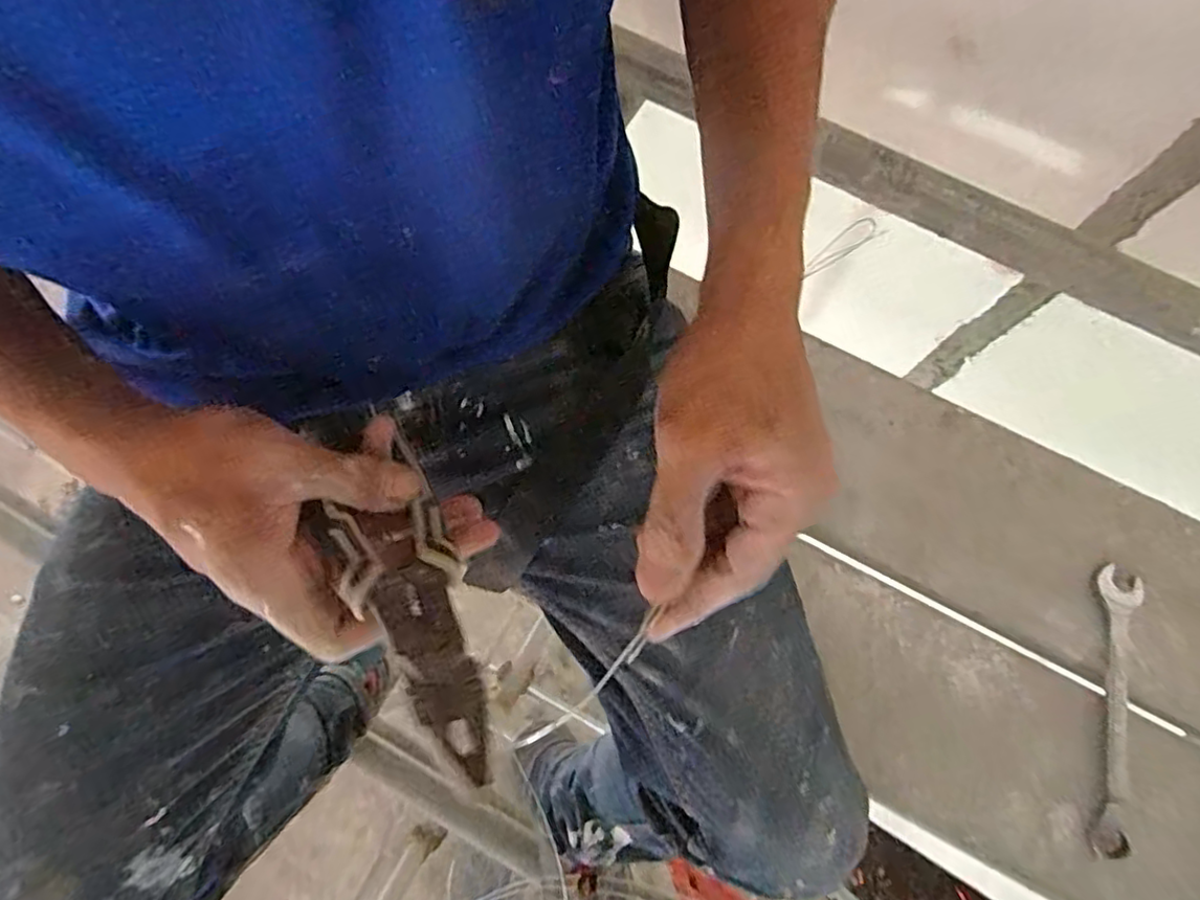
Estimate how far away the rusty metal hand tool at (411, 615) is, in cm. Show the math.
Opposite edges: (334, 502), (478, 788)
Actual span across the view ≈ 12.8 cm
Span in pixels = sqrt((478 - 334)^2 + (788 - 502)^2) = 320 px
Focal length ≈ 670 px
Distance = focal length * actual span / span in pixels = 670 * 12.8 / 320 = 26.8 cm
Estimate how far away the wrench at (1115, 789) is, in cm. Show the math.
Opposite edges: (1120, 570), (1113, 859)
Actual span across the view ≈ 20.9 cm
Span in pixels = sqrt((1120 - 1113)^2 + (859 - 570)^2) = 289 px
Distance = focal length * actual span / span in pixels = 670 * 20.9 / 289 = 48.5 cm
